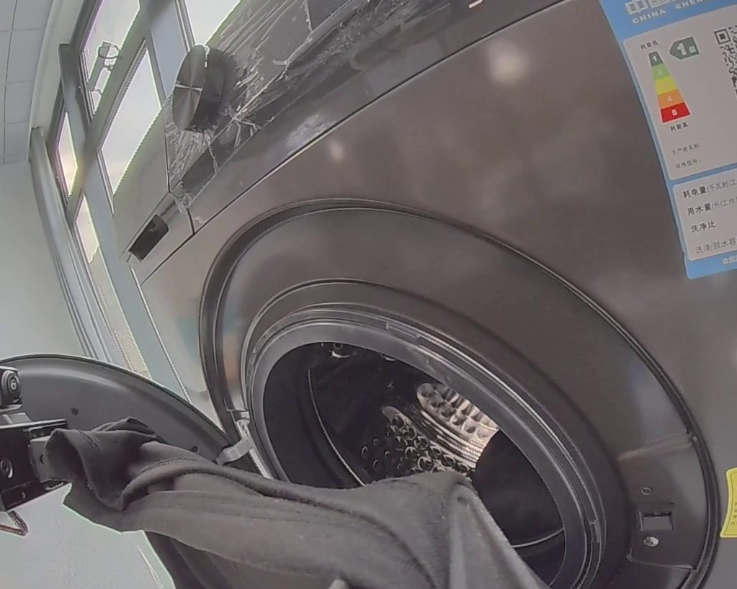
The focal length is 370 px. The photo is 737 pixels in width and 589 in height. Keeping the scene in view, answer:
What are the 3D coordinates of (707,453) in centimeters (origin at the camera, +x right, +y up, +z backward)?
(14.7, -7.3, -11.7)

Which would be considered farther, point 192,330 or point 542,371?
point 192,330

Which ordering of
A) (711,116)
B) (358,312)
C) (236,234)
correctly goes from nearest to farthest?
(711,116), (358,312), (236,234)

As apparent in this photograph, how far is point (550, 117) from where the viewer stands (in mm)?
119

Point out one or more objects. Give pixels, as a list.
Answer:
- cloth (293, 534)

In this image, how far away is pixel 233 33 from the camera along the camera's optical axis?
0.206 meters

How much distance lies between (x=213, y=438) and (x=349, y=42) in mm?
380

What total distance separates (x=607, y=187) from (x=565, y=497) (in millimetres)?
168

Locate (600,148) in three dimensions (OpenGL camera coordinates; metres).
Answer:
(0.081, 0.053, -0.112)

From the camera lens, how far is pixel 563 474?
6.78 inches

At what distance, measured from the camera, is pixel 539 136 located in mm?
124

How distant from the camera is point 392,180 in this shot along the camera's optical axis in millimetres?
169

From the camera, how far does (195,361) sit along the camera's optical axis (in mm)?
392

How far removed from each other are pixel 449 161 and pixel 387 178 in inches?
1.30

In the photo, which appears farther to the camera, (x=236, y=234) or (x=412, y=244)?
(x=236, y=234)

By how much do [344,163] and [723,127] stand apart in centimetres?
16.2

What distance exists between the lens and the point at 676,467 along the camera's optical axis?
13.1 cm

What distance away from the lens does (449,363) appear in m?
0.191
